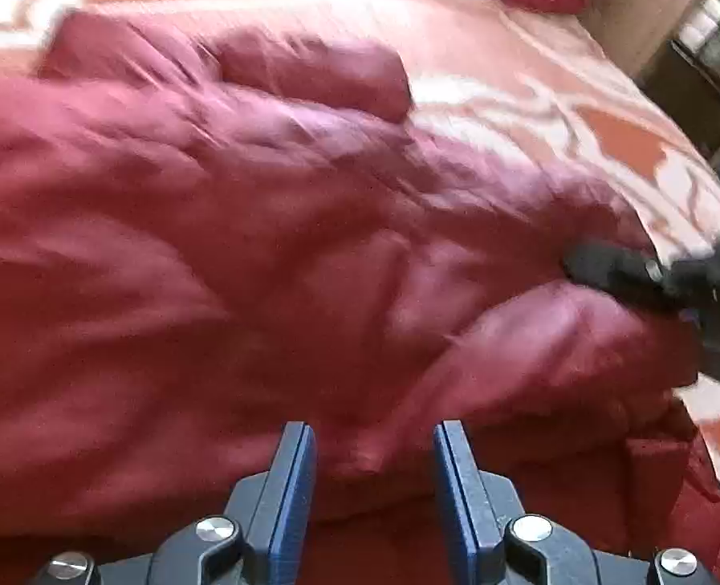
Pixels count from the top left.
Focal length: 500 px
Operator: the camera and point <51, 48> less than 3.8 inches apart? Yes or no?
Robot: no
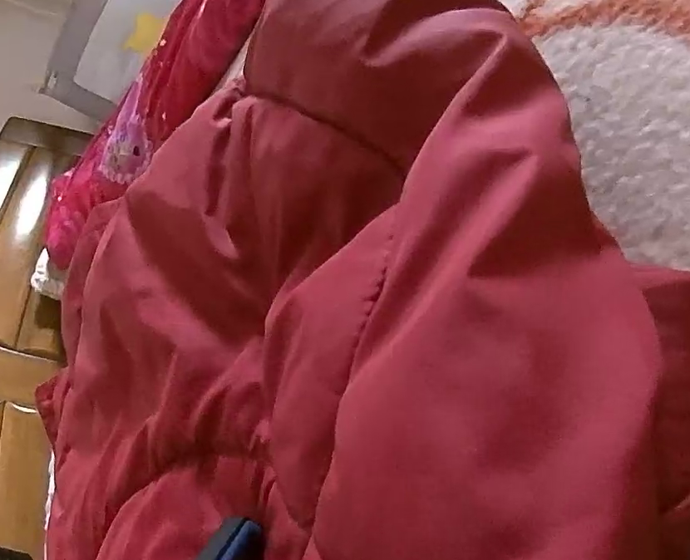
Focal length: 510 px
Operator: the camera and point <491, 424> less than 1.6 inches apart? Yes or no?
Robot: no
